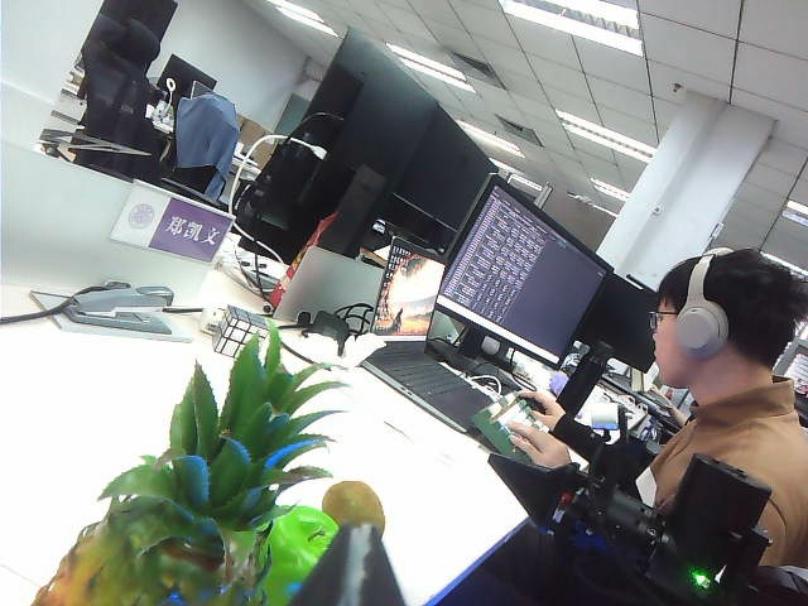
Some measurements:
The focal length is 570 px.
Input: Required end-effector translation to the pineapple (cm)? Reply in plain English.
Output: To get to the pineapple: 9.6 cm left, 13.6 cm down and 10.9 cm forward.
